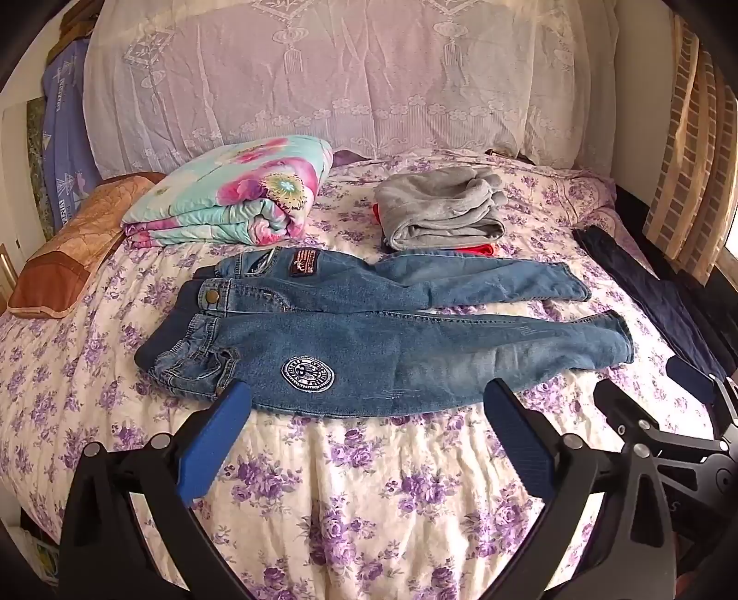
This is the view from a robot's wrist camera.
In this picture, how far from the camera is the folded floral quilt at (230,194)? (Unit: metres)
0.44 metres

In this image, which is closer: pixel (468,495) or pixel (421,100)?
pixel (468,495)

Pixel (517,185) or pixel (338,289): which one is nearer the camera?
pixel (338,289)

please estimate depth for pixel (501,417)
(Unit: metres)
0.09 metres

From this vantage point, how far off is pixel (408,192)? (Unit: metres)
0.51 metres

